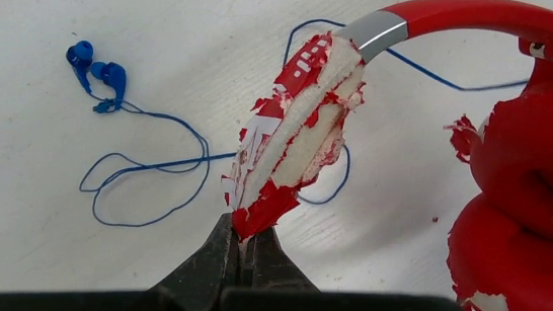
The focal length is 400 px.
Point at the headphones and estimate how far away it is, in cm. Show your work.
Pixel: (110, 73)
Opposite edges: (83, 40), (119, 108)
Size in the image = √((119 − 83)² + (108 − 40)²) = 77 px
True size ≈ 4.9 cm
Depth = focal length × true size / size in the image = 400 × 4.9 / 77 = 25.5 cm
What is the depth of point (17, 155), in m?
0.276
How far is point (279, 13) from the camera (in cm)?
28.0
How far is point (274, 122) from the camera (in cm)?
11.4
